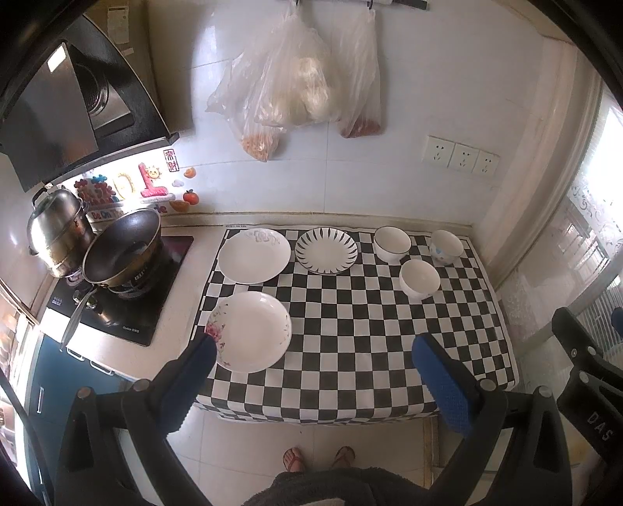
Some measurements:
<question>Which one is deeper in the image, the spot at [442, 325] or the wok?</question>
<answer>the wok</answer>
<question>Which sits in front relative to the camera, the black-striped plate or the spot at [190, 396]?</question>
<answer>the spot at [190, 396]</answer>
<question>depth from camera for the black cooktop</question>
<answer>about 47.1 cm</answer>
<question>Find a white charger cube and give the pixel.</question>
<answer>not in this picture</answer>
<question>how much deeper in the frame is the spot at [223, 143] than the spot at [392, 84]</question>
<answer>about 11.7 cm</answer>
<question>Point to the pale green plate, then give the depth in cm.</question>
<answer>can't see any pale green plate</answer>
<question>Out of the plain white plate at [254, 256] and the spot at [340, 450], which is closer in?</question>
<answer>the plain white plate at [254, 256]</answer>
